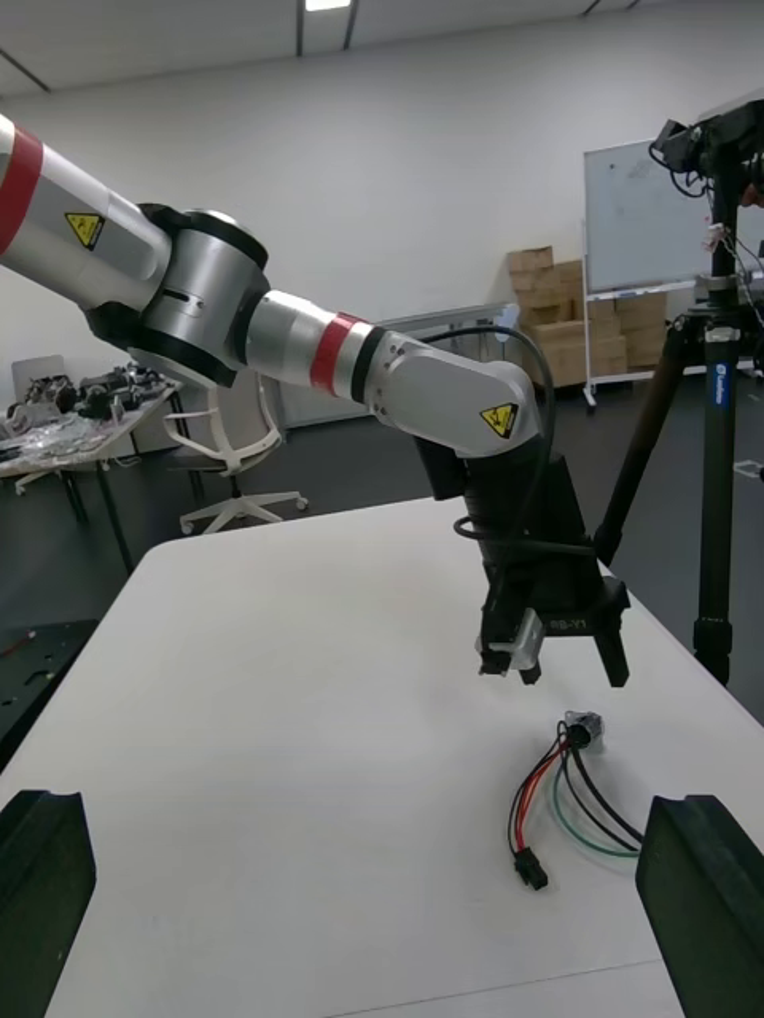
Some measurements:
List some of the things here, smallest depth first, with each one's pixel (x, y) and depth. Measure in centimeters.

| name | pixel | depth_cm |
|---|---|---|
| cable wire harness | [607, 832] | 45.7 |
| black tripod | [720, 328] | 89.9 |
| white office chair | [245, 398] | 311.1 |
| whiteboard | [640, 231] | 411.0 |
| cardboard box | [599, 310] | 445.6 |
| cardboard box | [647, 310] | 446.2 |
| cardboard box | [607, 330] | 448.4 |
| cardboard box | [645, 345] | 453.7 |
| cardboard box | [608, 357] | 453.8 |
| cardboard box | [549, 334] | 454.7 |
| cardboard box | [570, 272] | 458.6 |
| cardboard box | [565, 358] | 459.5 |
| cardboard box | [540, 258] | 460.8 |
| cardboard box | [573, 288] | 462.2 |
| cardboard box | [541, 279] | 462.5 |
| cardboard box | [537, 298] | 467.2 |

